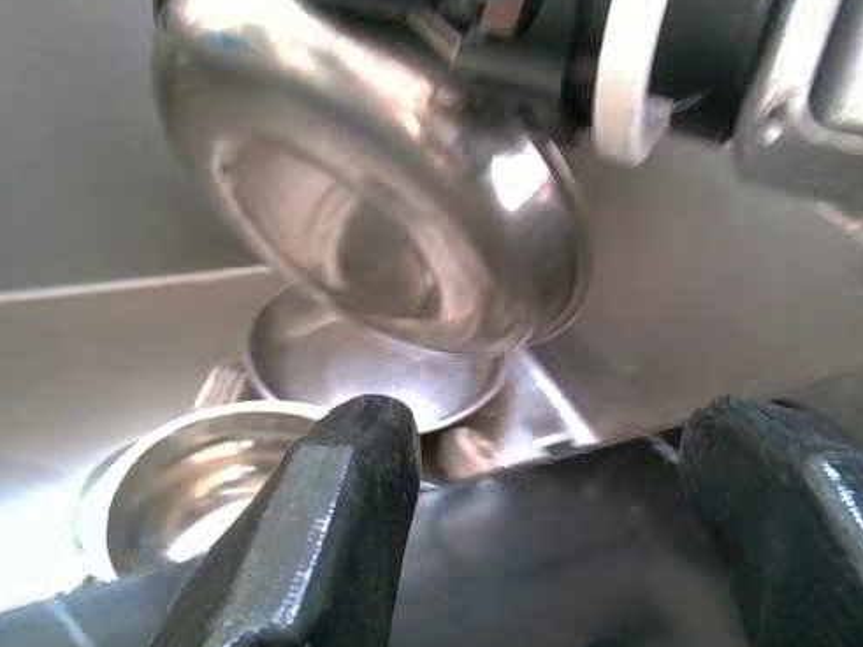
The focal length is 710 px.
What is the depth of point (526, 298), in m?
0.22
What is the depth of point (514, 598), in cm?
11.8
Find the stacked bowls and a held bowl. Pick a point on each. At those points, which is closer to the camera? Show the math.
Stacked bowls: pixel (206, 477), depth ≈ 39.3 cm
Held bowl: pixel (382, 222), depth ≈ 21.7 cm
Compare the depths: 21.7 < 39.3
Answer: held bowl
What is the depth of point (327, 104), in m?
0.18
